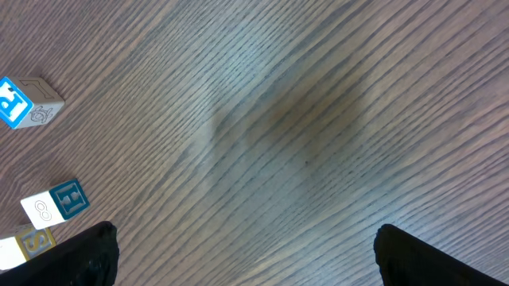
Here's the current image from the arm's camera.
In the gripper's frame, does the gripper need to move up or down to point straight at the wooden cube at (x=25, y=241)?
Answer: It's down in the gripper's frame.
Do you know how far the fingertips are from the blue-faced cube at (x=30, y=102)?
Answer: 8.6 inches from the fingertips.
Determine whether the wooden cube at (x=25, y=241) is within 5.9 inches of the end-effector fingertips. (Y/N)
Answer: N
